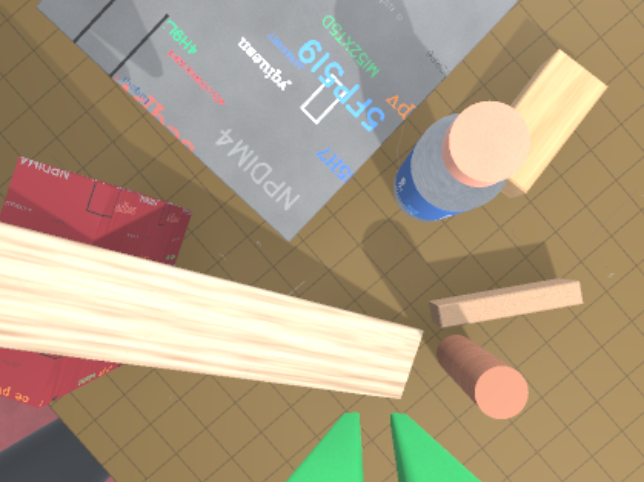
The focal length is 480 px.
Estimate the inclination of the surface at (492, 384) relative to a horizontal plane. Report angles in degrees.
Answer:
0°
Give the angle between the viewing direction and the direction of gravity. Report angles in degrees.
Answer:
2°
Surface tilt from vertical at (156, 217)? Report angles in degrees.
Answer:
0°
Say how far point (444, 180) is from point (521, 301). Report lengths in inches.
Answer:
4.4 inches
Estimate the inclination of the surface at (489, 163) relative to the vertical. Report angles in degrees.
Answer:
90°
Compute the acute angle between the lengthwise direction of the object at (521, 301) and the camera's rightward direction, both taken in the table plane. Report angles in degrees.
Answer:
10°
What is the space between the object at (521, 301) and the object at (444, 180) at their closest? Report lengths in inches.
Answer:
1.9 inches
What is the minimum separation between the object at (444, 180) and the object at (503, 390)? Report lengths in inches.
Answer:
2.9 inches
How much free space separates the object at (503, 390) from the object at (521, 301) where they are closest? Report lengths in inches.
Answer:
0.4 inches
